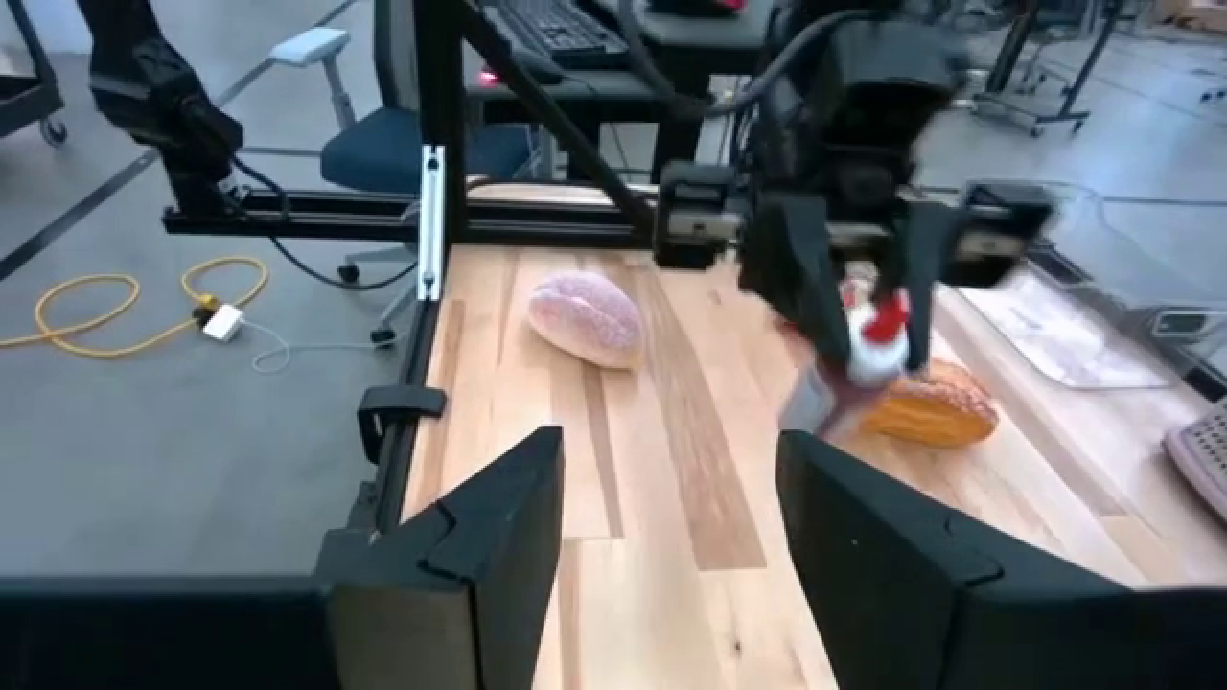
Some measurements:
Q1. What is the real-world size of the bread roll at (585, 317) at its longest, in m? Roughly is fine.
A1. around 0.10 meters

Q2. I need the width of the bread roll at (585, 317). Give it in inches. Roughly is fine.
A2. around 3 inches

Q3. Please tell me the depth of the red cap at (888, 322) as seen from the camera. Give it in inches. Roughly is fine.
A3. around 10 inches

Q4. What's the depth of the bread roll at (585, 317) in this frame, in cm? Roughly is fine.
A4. around 51 centimeters

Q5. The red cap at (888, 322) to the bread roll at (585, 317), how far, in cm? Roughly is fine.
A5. around 29 centimeters

